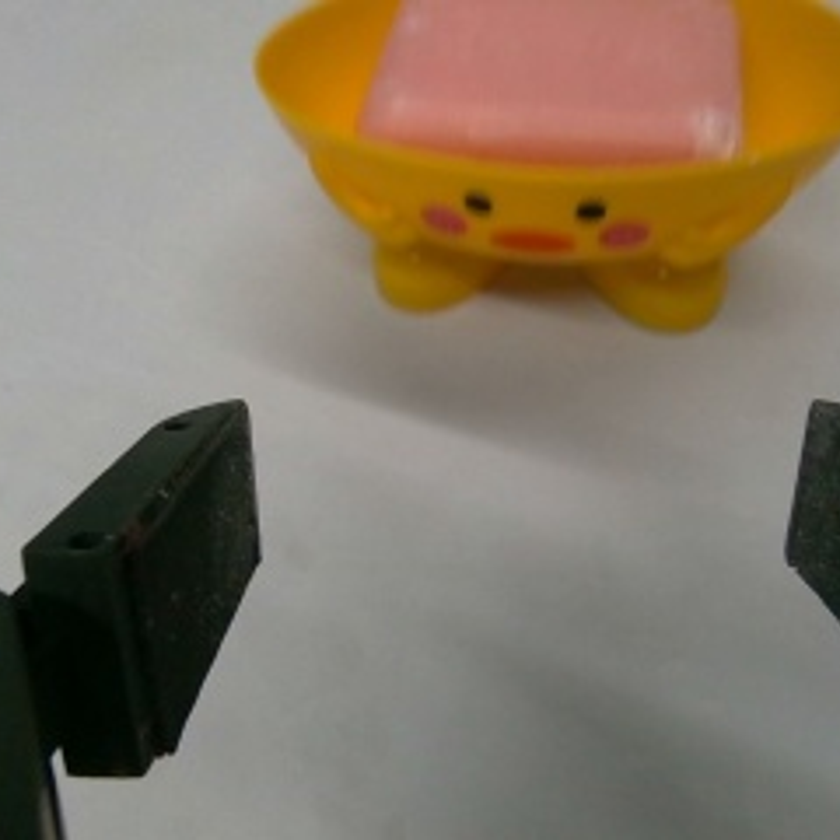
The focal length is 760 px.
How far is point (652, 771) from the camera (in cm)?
13.6
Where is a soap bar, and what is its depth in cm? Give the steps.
Location: (568, 82)
Edges: (372, 82), (740, 82)
Size in pixels = 740 - 372 = 368 px
Actual size ≈ 7.3 cm
Depth = focal length · actual size / size in pixels = 760 · 7.3 / 368 = 15.1 cm
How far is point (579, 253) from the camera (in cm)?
15.3
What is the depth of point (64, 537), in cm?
6.9
